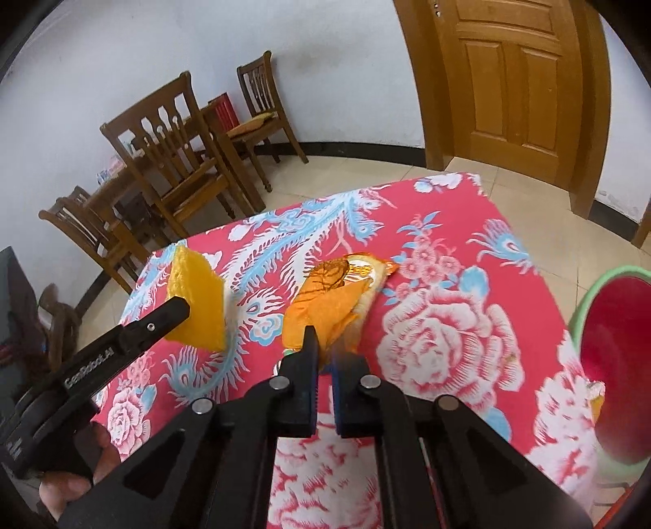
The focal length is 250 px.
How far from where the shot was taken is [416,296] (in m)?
0.20

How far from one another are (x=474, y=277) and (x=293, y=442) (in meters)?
0.20

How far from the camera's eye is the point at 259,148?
2.02 m

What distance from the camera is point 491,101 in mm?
851

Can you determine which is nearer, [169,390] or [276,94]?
[169,390]

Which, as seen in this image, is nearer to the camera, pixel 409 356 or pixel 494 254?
pixel 409 356

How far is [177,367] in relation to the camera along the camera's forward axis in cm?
22.4

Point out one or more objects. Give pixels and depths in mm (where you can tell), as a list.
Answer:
- crumpled orange wrapper (325, 305): 122 mm
- printed snack packet (361, 270)

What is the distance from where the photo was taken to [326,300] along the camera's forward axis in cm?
12.4

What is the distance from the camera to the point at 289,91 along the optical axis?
1.41m

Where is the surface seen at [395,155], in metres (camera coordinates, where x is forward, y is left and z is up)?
(1.361, -0.437, 0.696)

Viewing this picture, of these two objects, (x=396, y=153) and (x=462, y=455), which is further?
(x=396, y=153)

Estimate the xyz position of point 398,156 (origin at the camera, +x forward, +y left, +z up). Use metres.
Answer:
(1.350, -0.454, 0.687)

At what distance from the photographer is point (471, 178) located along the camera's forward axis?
0.932 ft

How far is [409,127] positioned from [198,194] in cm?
113.9

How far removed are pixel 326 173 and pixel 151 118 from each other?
114.3cm

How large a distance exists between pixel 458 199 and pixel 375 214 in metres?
0.11

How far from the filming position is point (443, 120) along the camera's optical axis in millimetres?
1057
